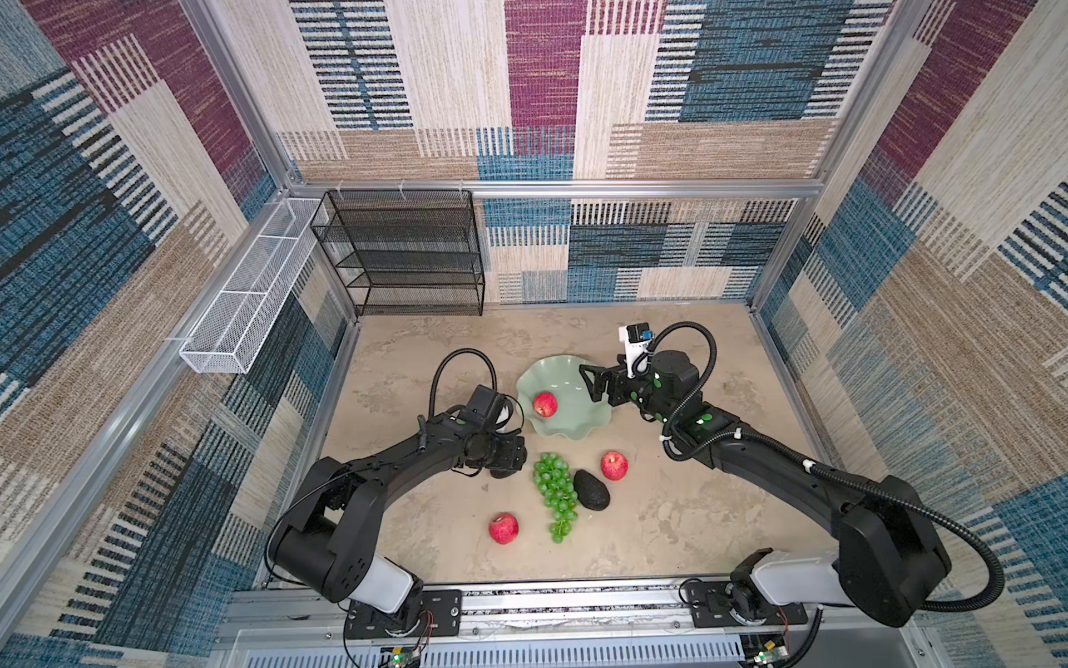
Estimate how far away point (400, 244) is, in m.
1.111
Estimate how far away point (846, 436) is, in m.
0.924
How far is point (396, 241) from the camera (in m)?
1.096
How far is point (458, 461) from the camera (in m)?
0.650
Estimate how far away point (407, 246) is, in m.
1.112
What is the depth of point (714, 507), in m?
0.864
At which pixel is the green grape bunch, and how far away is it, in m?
(553, 478), 0.868 m
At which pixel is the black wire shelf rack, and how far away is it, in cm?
(396, 252), 112.5 cm
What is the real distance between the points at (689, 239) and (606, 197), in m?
0.265
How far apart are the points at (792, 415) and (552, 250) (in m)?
0.720
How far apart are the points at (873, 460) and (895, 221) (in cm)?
46.4
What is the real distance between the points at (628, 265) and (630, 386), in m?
0.539
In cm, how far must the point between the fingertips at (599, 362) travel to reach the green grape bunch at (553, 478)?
25.8
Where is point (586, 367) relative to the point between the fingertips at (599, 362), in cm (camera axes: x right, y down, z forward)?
-3.2, 0.7, -5.1
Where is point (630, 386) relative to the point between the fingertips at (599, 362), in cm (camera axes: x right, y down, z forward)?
4.0, 3.8, -10.0
